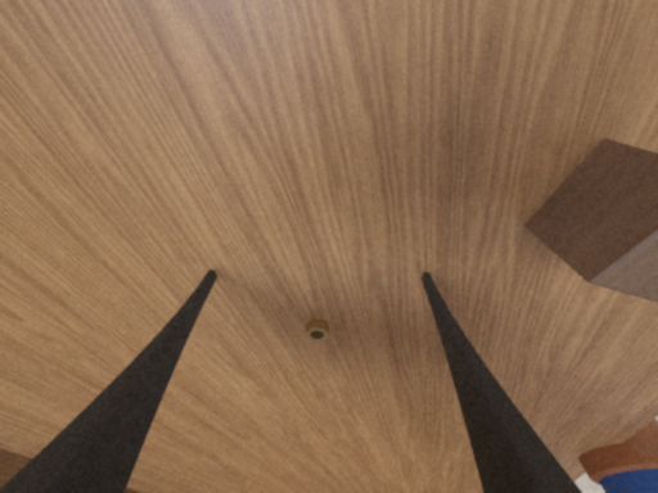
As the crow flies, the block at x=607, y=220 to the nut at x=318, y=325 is 13 cm.
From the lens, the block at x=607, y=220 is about 8 cm away.
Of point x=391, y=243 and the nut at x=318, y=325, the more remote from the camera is the nut at x=318, y=325.
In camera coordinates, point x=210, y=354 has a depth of 18 cm.
